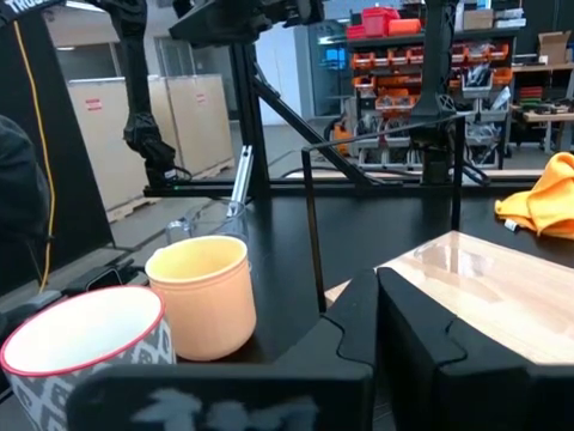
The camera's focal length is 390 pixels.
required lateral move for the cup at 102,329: left
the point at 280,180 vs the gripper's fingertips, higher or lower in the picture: higher
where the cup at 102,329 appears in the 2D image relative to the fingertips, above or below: below
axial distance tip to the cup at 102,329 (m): 0.11
